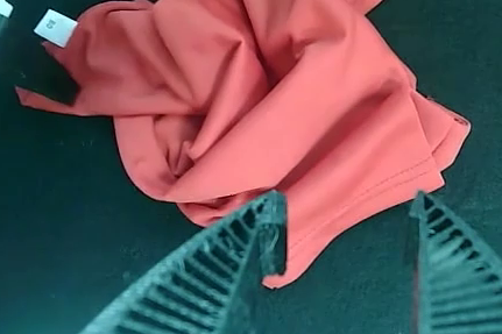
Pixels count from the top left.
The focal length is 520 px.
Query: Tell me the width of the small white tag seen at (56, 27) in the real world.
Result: About 1.8 cm.
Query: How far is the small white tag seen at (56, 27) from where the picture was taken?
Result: About 29.1 cm.
